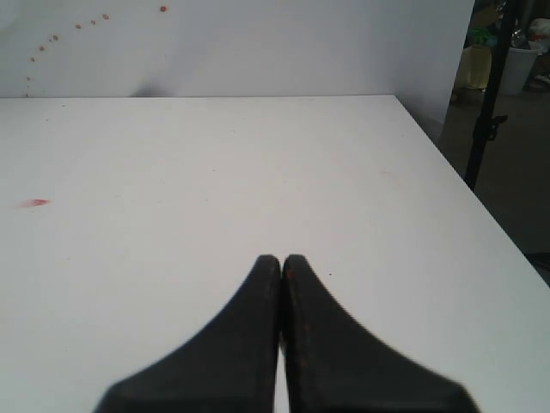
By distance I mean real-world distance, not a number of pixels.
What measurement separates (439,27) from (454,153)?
1.760 m

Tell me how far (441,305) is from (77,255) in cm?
31.8

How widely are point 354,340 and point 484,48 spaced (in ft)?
11.435

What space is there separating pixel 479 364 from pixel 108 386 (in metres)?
0.255

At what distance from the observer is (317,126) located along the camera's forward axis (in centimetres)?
63.3

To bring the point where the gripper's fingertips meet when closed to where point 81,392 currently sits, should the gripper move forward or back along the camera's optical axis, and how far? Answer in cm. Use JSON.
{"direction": "forward", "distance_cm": 15.8}

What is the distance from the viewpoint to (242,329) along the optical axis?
0.253ft

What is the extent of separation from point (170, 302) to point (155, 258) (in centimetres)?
5.7

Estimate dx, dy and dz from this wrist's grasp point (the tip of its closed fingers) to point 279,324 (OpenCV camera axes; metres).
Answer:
(0.000, -0.001, -0.018)

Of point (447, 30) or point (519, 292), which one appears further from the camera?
point (447, 30)

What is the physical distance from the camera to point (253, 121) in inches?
25.12

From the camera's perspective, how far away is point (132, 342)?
0.311m

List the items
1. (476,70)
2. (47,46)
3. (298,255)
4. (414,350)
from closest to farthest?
(414,350)
(298,255)
(47,46)
(476,70)

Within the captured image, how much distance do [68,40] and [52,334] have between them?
486 millimetres

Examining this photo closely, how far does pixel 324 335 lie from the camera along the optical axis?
0.075 metres

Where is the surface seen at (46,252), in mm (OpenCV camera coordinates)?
(-207, 56, 388)

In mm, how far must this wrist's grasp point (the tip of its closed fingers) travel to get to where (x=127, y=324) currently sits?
244

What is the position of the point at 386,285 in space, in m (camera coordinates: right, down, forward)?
(0.096, 0.081, 0.365)

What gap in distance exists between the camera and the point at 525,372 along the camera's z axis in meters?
0.296

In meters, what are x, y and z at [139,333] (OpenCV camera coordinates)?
(-0.101, 0.107, 0.318)

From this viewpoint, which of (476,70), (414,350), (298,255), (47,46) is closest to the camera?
(414,350)

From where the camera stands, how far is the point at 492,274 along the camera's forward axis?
1.245 ft

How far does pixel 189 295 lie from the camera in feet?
1.148

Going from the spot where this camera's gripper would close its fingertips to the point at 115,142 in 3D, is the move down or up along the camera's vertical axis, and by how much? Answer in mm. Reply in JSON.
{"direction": "up", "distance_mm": 98}

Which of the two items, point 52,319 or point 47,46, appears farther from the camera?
point 47,46

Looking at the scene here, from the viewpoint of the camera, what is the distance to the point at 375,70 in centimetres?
70.4

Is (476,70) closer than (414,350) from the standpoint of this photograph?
No
